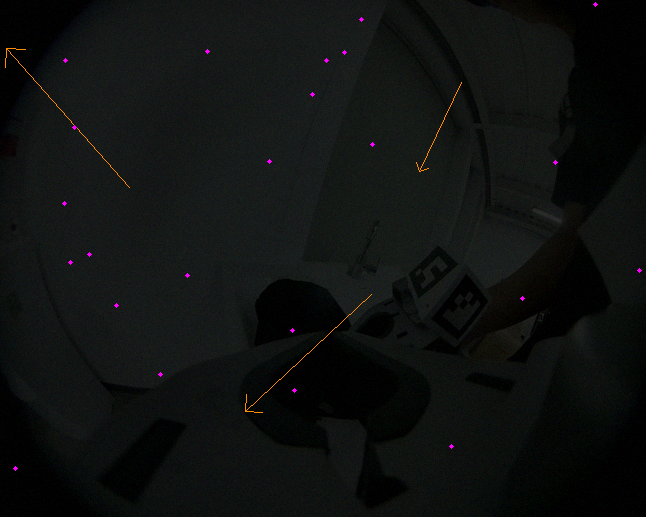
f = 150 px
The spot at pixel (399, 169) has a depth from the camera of 83cm.
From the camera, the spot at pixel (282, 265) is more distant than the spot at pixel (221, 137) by 21cm.
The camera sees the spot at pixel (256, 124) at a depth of 30cm.
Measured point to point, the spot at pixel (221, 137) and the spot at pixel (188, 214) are 21cm apart.
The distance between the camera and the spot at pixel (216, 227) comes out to 35cm.
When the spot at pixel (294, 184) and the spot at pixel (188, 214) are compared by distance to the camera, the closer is the spot at pixel (188, 214).
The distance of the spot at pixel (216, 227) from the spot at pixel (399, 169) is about 102cm.
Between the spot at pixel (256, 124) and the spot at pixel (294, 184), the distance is 20cm.
